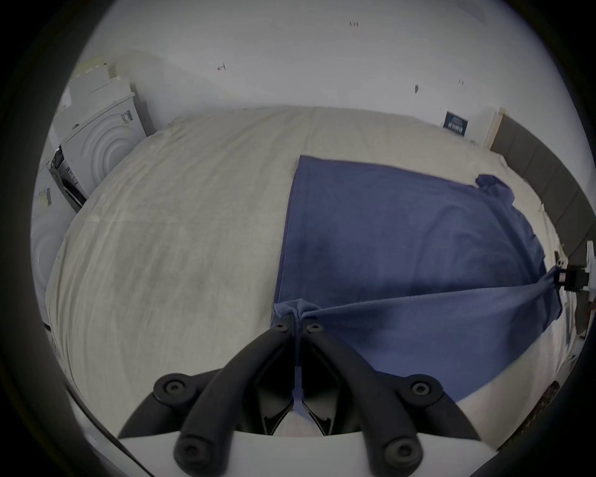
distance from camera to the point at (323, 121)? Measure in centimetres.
45.7 centimetres.
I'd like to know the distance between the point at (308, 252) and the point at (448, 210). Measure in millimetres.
253 millimetres.
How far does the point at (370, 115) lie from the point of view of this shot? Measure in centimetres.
54.7 centimetres.
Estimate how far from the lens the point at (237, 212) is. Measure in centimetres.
22.4 centimetres.
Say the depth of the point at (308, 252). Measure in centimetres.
18.5 centimetres.
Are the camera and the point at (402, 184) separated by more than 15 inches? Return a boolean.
False
